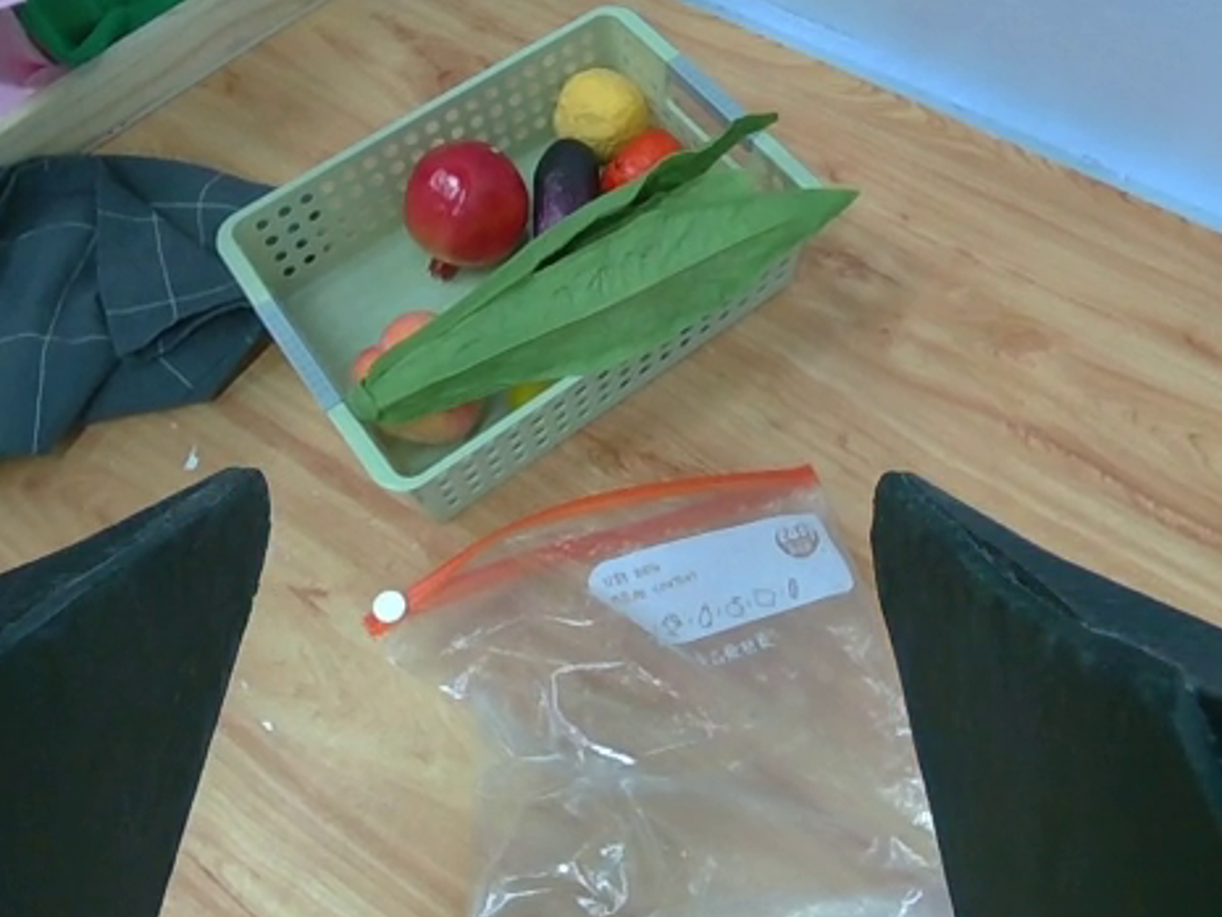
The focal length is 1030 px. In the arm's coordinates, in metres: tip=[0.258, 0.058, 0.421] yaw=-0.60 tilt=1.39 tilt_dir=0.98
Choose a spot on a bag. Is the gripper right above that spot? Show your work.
Bag: at (666, 652)
Going straight down, the gripper lands at: (610, 807)
Gap right in the picture ~ 0.027 m
Gap up in the picture ~ 0.065 m
Picture right, in the arm's axes = (cos(yaw), sin(yaw)) = (cos(-0.60), sin(-0.60)) = (0.825, -0.565)
Picture up, in the arm's axes = (-sin(yaw), cos(yaw)) = (0.565, 0.825)
Move = gap right * picture right + gap up * picture up = 0.027 * (0.825, -0.565) + 0.065 * (0.565, 0.825) = (0.059, 0.038) m
Target = tip + move = (0.258, 0.058) + (0.059, 0.038) = (0.317, 0.096) m
Distance to move = sqrt(0.059**2 + 0.038**2) = 0.070 m
Lined up (within 0.02 m)? 0.070 >= 0.02, so no
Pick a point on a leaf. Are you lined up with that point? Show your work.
Leaf: at (608, 303)
Going straight down, the gripper lands at: (610, 807)
Gap right in the picture ~ 0.000 m
Gap up in the picture ~ 0.227 m
Picture right, in the arm's axes = (cos(yaw), sin(yaw)) = (cos(-0.60), sin(-0.60)) = (0.825, -0.565)
Picture up, in the arm's axes = (-sin(yaw), cos(yaw)) = (0.565, 0.825)
Move = gap right * picture right + gap up * picture up = 0.000 * (0.825, -0.565) + 0.227 * (0.565, 0.825) = (0.128, 0.187) m
Target = tip + move = (0.258, 0.058) + (0.128, 0.187) = (0.386, 0.245) m
Distance to move = sqrt(0.128**2 + 0.187**2) = 0.227 m
Lined up (within 0.02 m)? 0.227 >= 0.02, so no
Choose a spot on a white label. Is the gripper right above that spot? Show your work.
White label: at (713, 581)
Going straight down, the gripper lands at: (610, 807)
Gap right in the picture ~ 0.052 m
Gap up in the picture ~ 0.102 m
Picture right, in the arm's axes = (cos(yaw), sin(yaw)) = (cos(-0.60), sin(-0.60)) = (0.825, -0.565)
Picture up, in the arm's axes = (-sin(yaw), cos(yaw)) = (0.565, 0.825)
Move = gap right * picture right + gap up * picture up = 0.052 * (0.825, -0.565) + 0.102 * (0.565, 0.825) = (0.101, 0.055) m
Target = tip + move = (0.258, 0.058) + (0.101, 0.055) = (0.359, 0.113) m
Distance to move = sqrt(0.101**2 + 0.055**2) = 0.115 m
Lined up (within 0.02 m)? 0.115 >= 0.02, so no
